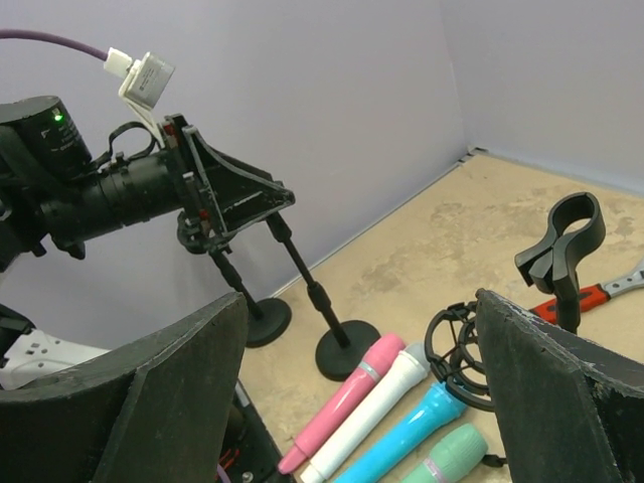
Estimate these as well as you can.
Distance of the spot at (253, 391) from the lens?
[A] 42.2 centimeters
[B] 25.2 centimeters
[C] 70.7 centimeters
[D] 118.4 centimeters
C
Find the distance between the spot at (606, 416) and the spot at (138, 329).
[A] 166.6 centimeters
[B] 313.3 centimeters
[C] 88.6 centimeters
C
Estimate the depth separation of the spot at (34, 90) relative to the spot at (23, 206).
[A] 26.4 centimeters
[B] 13.1 centimeters
[C] 3.2 centimeters
[D] 6.5 centimeters
A
Depth reading at the spot at (109, 339)?
[A] 607.4 centimeters
[B] 83.0 centimeters
[C] 312.9 centimeters
[D] 161.1 centimeters
B
The spot at (138, 329) further away than the spot at (606, 416)?
[A] No
[B] Yes
B
Estimate how far from the lens the spot at (374, 383) is.
[A] 59.8 centimeters
[B] 125.4 centimeters
A
Measure how far the spot at (374, 383) and the spot at (109, 339) are from each other.
[A] 51.6 centimeters
[B] 89.1 centimeters
A
